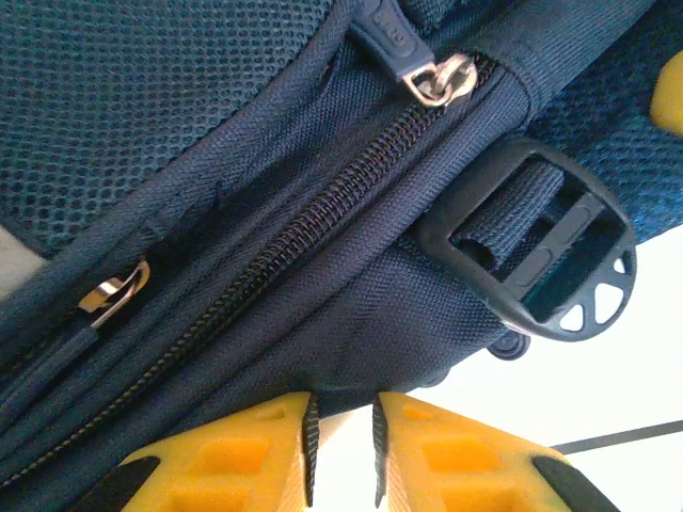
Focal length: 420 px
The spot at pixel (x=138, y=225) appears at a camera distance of 3 in.
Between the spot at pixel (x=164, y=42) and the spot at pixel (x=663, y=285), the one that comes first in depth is the spot at pixel (x=164, y=42).
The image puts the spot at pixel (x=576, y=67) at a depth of 4 in.
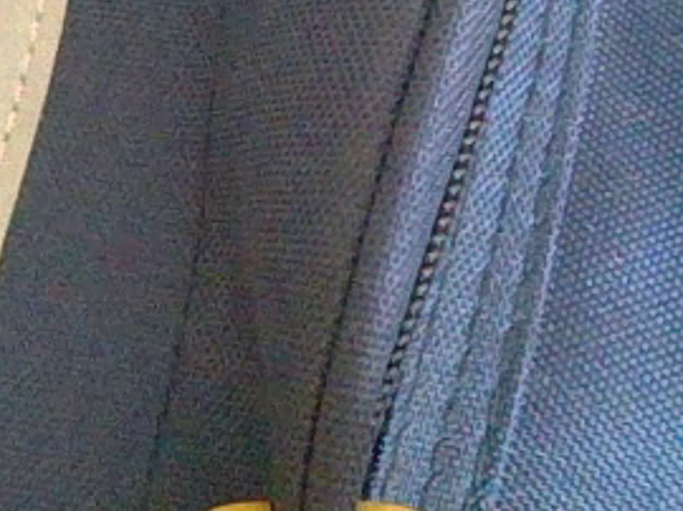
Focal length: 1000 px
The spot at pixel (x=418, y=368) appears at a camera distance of 3 in.
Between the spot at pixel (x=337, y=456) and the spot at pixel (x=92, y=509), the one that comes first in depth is the spot at pixel (x=337, y=456).
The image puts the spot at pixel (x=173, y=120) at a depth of 4 in.
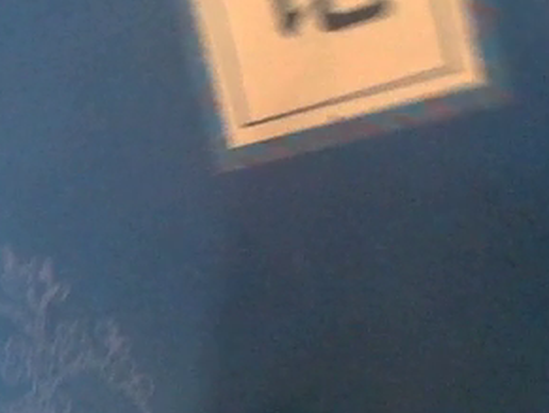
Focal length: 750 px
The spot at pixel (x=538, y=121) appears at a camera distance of 3 in.
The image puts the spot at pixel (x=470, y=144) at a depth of 3 in.
